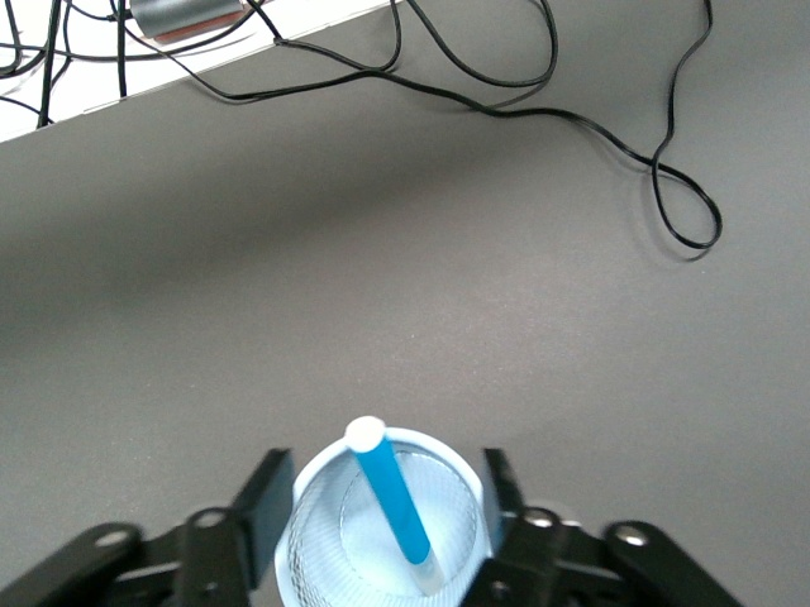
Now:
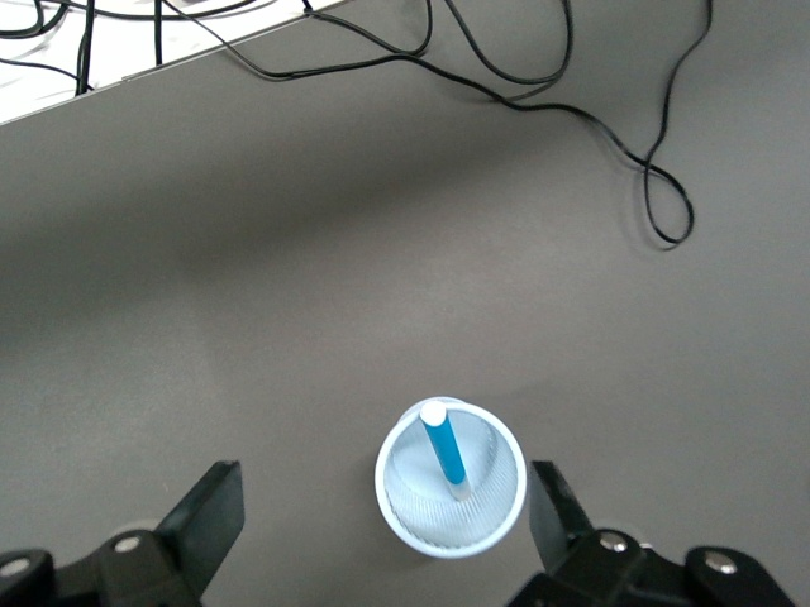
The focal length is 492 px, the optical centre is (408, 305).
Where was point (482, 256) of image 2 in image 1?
[461, 272]
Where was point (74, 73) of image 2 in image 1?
[38, 109]
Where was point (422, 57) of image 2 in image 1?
[392, 72]
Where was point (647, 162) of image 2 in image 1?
[654, 162]
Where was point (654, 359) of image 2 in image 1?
[694, 395]
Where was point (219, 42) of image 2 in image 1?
[187, 73]
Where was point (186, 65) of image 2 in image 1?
[148, 95]
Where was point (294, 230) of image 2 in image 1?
[240, 251]
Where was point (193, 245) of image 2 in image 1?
[126, 270]
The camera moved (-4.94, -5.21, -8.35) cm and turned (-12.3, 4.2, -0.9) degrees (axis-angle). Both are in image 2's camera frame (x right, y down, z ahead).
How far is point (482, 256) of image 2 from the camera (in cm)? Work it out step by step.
Same point in image 1: (461, 272)
Lens distortion: small
With the camera's turn undone = (461, 272) rotated by (12.3, -4.2, 0.9) degrees = (427, 164)
Parallax in y = 164 - 256 = -92 px
Pixels from centre = 164 - 305 = -141 px
Depth = (focal length × move down - pixels from centre × move ahead) / parallax = (492 × (-5.21) - (-141) × (-8.35)) / (-92) = (-2563.32 - 1177.35) / (-92) = -3740.67 / (-92) = 40.7 cm
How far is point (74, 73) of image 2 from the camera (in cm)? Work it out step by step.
Same point in image 1: (38, 109)
Lens distortion: small
With the camera's turn undone = (38, 109) rotated by (12.3, -4.2, 0.9) degrees = (-71, -54)
Parallax in x = -71 - 74 = -145 px
Pixels from centre = -71 - 408 = -479 px
Depth = (focal length × move right - pixels from centre × move ahead) / parallax = (492 × (-4.94) - (-479) × (-8.35)) / (-145) = (-2430.48 - 3999.65) / (-145) = -6430.13 / (-145) = 44.3 cm
